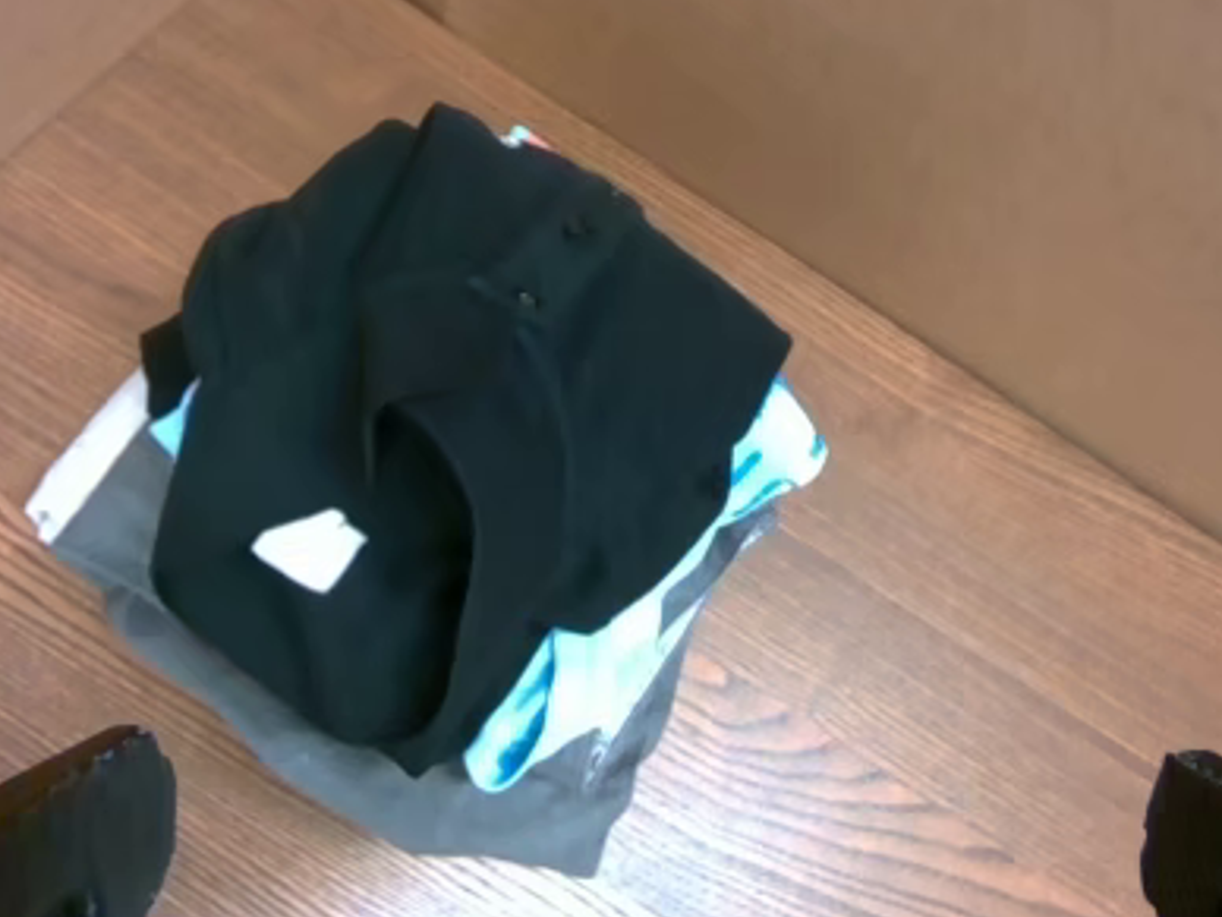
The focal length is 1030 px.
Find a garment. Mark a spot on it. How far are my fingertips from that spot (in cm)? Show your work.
Where the fingertips would meet: pixel (655, 787), depth: about 9.5 cm
Garment: pixel (483, 370), depth: about 34.5 cm
Forward = object depth - fingertip depth = 34.5 - 9.5 = 25.0 cm
Right of the fingertips: about -6.0 cm
Down from the fingertips: about -5.2 cm
Total distance = sqrt(forward^2 + right^2 + down^2) = sqrt(25.0^2 + (-6.0)^2 + (-5.2)^2) = 26.2 cm
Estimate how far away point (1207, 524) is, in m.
0.67
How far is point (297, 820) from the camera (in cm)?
46.7
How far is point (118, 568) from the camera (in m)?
0.42
